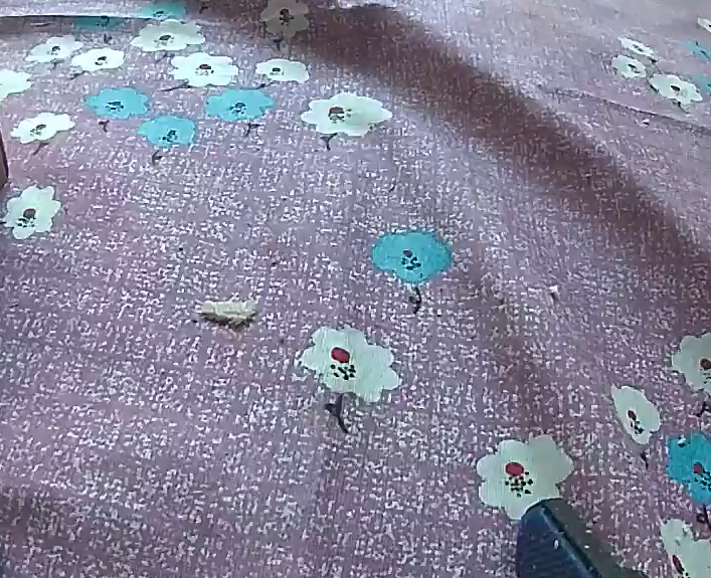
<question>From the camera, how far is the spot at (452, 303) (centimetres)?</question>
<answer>Somewhere near 15.1 centimetres.</answer>
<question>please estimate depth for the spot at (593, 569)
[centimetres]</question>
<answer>Its depth is about 8.5 centimetres.</answer>
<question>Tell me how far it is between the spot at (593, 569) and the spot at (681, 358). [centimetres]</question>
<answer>I get 8.5 centimetres.</answer>
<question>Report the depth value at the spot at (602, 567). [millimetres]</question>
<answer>The camera is 85 millimetres from the spot at (602, 567).</answer>
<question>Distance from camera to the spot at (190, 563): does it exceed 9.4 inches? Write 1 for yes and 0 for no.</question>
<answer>0</answer>
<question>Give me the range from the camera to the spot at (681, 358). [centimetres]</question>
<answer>Roughly 14.9 centimetres.</answer>
